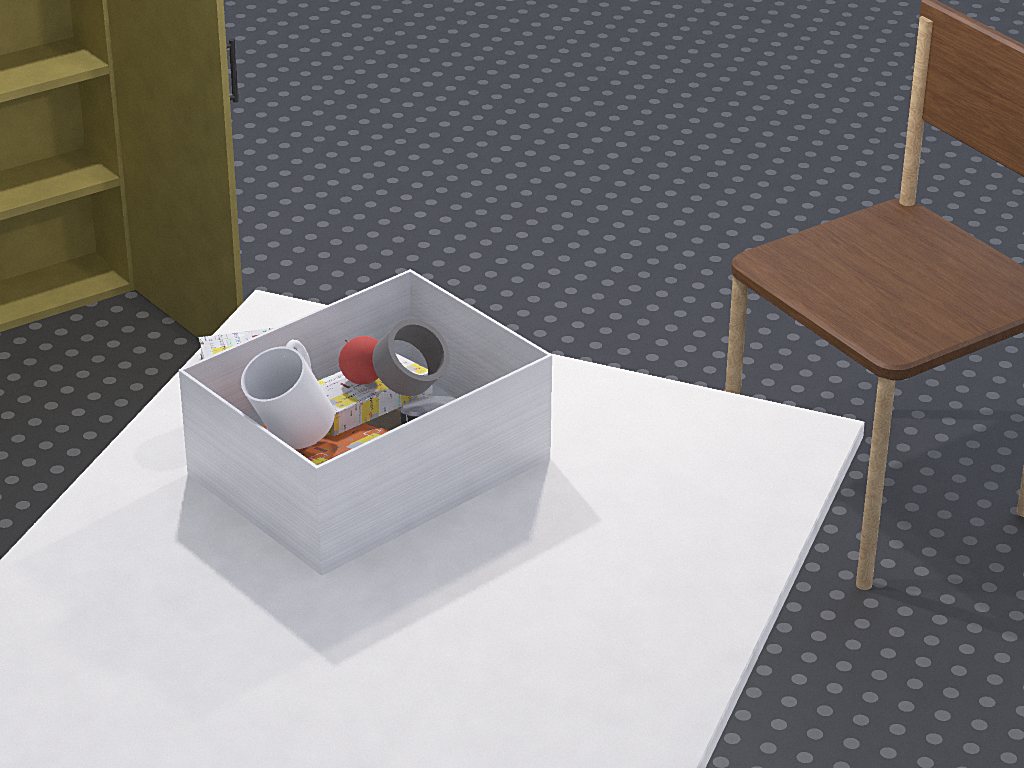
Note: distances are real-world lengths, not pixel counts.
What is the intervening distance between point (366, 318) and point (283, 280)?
5.228 feet

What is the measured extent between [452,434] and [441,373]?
100mm

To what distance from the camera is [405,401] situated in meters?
3.235

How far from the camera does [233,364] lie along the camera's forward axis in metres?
3.196

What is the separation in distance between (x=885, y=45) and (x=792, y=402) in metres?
1.648

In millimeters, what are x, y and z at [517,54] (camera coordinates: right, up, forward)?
(14, 813, 5813)

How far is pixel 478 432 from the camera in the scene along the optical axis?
3136 millimetres

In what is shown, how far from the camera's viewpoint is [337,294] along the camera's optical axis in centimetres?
485.5

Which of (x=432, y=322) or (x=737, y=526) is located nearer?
(x=737, y=526)

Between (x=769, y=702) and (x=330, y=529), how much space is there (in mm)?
1070

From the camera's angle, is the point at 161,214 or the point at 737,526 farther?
the point at 161,214

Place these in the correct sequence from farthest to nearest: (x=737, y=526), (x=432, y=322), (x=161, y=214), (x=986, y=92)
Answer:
(x=161, y=214)
(x=986, y=92)
(x=432, y=322)
(x=737, y=526)

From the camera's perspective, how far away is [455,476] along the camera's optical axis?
10.310 feet

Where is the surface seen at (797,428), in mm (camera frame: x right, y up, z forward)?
(404, -63, 3331)

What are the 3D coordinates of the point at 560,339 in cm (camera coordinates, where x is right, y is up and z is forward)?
(9.7, 8.9, 471.5)

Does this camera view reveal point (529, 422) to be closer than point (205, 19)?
Yes

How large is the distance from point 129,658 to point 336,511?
321mm

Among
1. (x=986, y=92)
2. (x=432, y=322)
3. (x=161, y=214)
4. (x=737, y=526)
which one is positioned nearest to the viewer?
(x=737, y=526)

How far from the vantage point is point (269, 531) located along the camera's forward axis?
3.109 metres

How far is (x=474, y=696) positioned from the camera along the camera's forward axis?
112.14 inches

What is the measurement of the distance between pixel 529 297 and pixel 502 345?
1608 mm

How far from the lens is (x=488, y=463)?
3.178m

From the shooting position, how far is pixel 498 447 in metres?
3.178
